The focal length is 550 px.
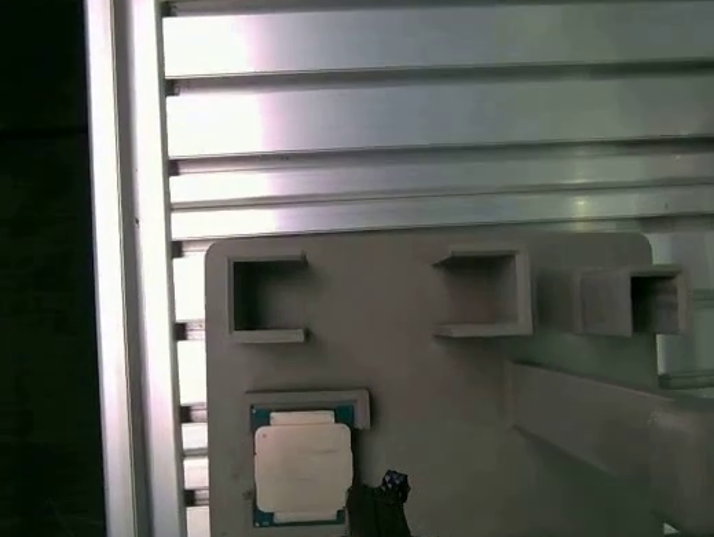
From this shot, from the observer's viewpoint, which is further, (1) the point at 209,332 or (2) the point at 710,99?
(2) the point at 710,99

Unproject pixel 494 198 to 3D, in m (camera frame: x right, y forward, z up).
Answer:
(0.068, 0.275, 0.034)

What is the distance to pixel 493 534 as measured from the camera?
0.837 ft

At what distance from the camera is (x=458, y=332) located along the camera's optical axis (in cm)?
22.2

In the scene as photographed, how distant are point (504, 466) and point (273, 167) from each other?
183 millimetres

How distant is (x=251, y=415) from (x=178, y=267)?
0.263 ft

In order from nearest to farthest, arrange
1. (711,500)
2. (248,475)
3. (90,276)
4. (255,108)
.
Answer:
1. (711,500)
2. (248,475)
3. (255,108)
4. (90,276)

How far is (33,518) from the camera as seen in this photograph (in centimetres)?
101.9

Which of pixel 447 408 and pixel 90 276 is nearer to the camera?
pixel 447 408

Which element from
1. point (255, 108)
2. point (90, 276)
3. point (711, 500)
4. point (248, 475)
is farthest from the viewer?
point (90, 276)

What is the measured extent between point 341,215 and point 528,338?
108 mm

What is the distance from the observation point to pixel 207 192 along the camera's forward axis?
26.7cm

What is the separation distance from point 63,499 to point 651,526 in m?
1.10

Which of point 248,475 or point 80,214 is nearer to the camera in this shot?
point 248,475

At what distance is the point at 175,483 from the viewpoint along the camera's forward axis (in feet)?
0.83

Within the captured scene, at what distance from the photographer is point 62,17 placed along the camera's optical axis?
1.09 meters

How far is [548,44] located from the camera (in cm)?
28.2

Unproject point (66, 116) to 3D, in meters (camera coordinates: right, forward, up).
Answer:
(-0.580, 1.079, 0.304)

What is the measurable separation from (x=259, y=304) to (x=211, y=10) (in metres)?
0.15

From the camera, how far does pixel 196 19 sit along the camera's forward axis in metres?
0.27

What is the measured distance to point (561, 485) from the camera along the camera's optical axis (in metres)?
0.26

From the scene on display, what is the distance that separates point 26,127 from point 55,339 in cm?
42.8

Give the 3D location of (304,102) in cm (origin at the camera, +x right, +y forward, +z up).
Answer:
(-2.6, 27.2, 8.2)
